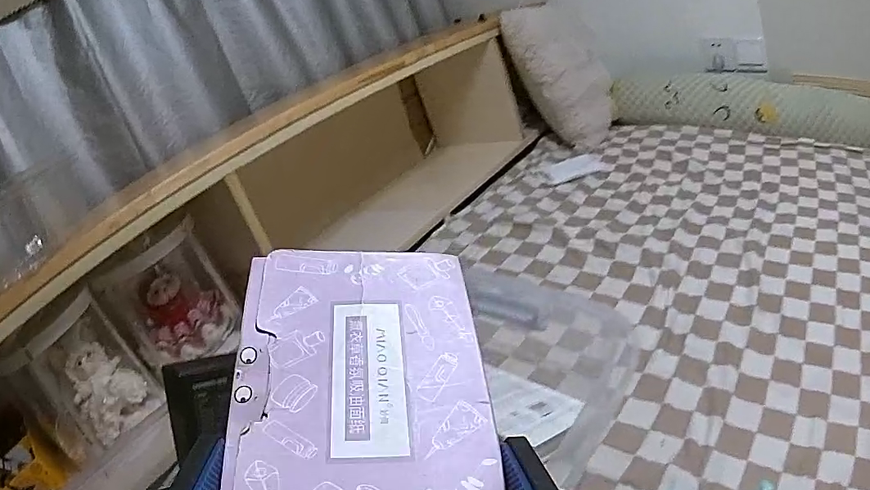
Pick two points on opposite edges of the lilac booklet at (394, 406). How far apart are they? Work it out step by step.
Actual size ≈ 6.2 cm
Opposite edges: (231, 404), (490, 408)
Apparent size = sqrt((490 - 231)^2 + (408 - 404)^2) = 259 px
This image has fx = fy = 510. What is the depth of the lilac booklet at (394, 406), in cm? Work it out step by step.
Distance from the camera = focal length * actual size / apparent size = 510 * 6.2 / 259 = 12.2 cm
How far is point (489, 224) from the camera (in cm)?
84.0
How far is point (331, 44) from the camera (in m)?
1.032
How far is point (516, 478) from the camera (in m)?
0.099
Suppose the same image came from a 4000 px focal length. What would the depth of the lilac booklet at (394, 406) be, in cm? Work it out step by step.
Distance from the camera = focal length * actual size / apparent size = 4000 * 6.2 / 259 = 95.8 cm
